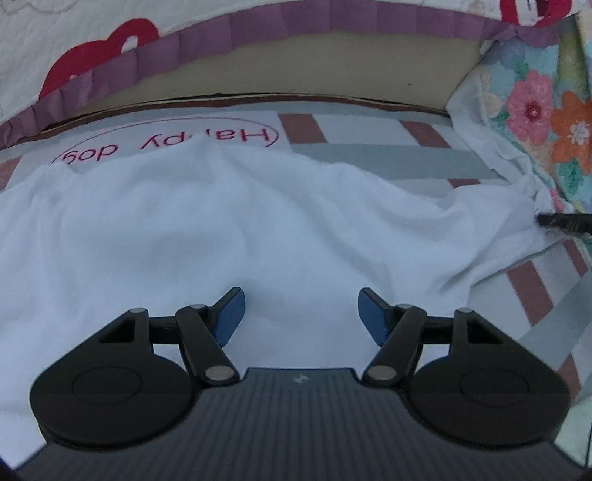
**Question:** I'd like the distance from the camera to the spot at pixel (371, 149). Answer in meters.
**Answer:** Approx. 0.311 m

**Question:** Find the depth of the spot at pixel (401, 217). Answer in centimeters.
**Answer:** Approx. 21.3 cm

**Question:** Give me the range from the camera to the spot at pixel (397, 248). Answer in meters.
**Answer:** Approx. 0.199 m

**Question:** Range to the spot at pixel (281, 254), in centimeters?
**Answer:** Approx. 18.7 cm

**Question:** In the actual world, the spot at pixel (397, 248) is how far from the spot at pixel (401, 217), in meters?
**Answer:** Approx. 0.029 m

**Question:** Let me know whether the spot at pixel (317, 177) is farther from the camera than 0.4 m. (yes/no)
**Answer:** No

